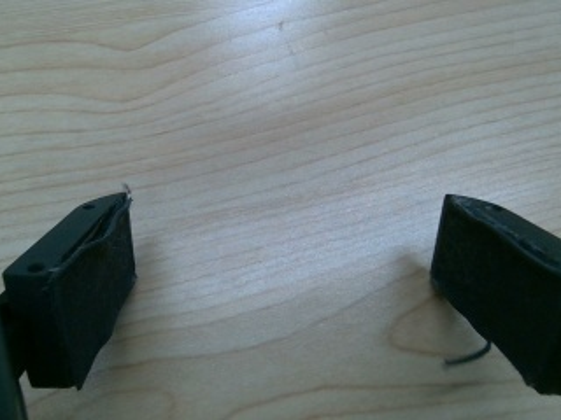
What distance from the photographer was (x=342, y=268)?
133 millimetres

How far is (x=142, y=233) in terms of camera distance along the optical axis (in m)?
0.13

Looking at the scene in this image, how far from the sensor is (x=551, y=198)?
5.89 inches

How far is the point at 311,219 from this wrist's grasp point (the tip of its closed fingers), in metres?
0.03

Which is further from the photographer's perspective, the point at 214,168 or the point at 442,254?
the point at 214,168

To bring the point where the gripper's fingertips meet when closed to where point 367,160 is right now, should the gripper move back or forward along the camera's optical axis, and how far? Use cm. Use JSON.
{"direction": "forward", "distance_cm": 3.6}

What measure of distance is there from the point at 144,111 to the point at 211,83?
0.03m

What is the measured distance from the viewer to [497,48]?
0.18m

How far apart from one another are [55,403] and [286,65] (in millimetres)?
147

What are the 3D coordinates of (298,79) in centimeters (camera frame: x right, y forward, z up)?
(0.8, 16.5, 5.6)

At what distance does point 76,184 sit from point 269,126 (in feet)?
0.26

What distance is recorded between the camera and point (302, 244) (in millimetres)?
135

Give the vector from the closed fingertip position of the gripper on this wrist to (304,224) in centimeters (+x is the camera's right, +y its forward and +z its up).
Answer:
(0.9, 2.4, 0.2)

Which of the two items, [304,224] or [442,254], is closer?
[442,254]

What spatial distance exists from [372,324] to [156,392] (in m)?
0.07

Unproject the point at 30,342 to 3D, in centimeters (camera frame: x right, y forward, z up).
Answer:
(-4.6, 6.6, -2.5)

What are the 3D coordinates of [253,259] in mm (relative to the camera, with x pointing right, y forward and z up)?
(-10, 131, -17)

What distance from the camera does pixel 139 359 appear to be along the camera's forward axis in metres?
0.11

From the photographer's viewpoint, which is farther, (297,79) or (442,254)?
(297,79)

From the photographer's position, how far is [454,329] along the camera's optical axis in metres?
0.10

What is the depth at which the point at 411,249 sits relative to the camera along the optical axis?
137 mm

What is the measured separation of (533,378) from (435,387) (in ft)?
0.16

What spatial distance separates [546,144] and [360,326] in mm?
105

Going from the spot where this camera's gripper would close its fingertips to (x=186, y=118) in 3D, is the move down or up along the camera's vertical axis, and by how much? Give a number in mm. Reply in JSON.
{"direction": "up", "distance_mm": 45}

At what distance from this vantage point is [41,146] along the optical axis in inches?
5.60
